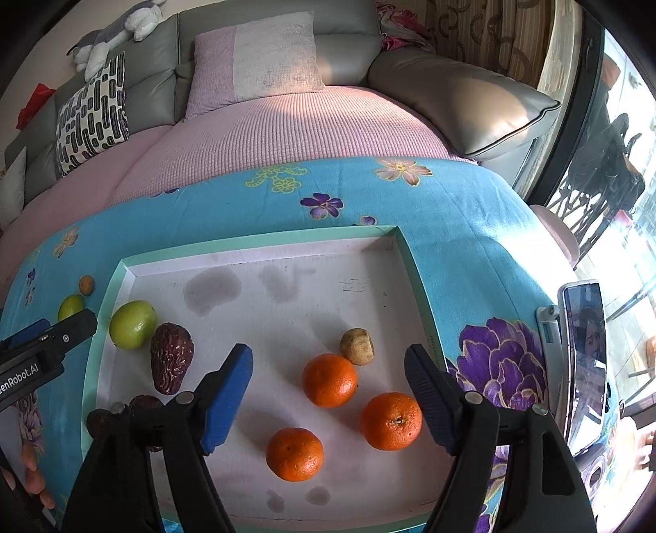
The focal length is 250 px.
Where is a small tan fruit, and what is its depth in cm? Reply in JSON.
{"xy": [356, 347], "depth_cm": 16.4}
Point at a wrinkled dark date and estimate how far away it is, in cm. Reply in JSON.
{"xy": [171, 345], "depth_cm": 15.6}
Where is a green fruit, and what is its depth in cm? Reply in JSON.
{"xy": [133, 324], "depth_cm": 16.2}
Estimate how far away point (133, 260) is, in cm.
20.8
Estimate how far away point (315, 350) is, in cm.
18.5
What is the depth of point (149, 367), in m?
0.17
